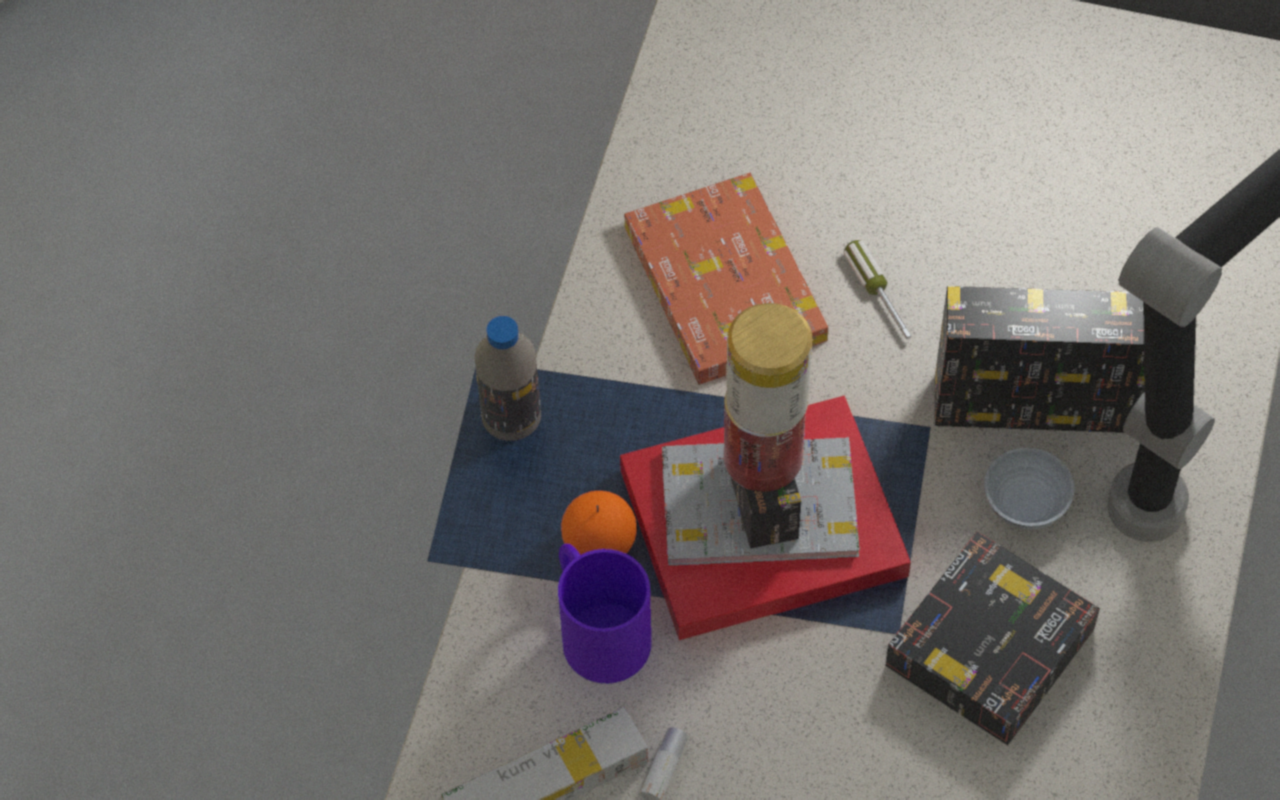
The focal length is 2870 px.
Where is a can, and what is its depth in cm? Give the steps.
Position in the image: (768, 368)
Endpoints: (727, 367), (809, 369)
Span in the image = √((809 - 727)² + (369 - 367)²) = 82 px
True span ≈ 7.1 cm
Distance from the camera = focal length · true span / span in the image = 2870 · 7.1 / 82 = 248.5 cm
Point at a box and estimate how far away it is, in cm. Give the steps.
Position in the image: (992, 637)
Endpoints: (946, 705), (1036, 568)
Span in the image = √((1036 - 946)² + (705 - 568)²) = 164 px
True span ≈ 15.7 cm
Distance from the camera = focal length · true span / span in the image = 2870 · 15.7 / 164 = 274.8 cm
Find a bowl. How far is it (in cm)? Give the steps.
Position in the image: (1029, 488)
Endpoints: (985, 488), (1073, 488)
Span in the image = 1073 - 985 = 88 px
True span ≈ 8.5 cm
Distance from the camera = focal length · true span / span in the image = 2870 · 8.5 / 88 = 277.2 cm
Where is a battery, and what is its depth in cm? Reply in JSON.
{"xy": [664, 764], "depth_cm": 263.6}
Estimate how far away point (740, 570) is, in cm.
272.8
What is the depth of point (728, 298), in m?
2.892
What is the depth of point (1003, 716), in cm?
262.8
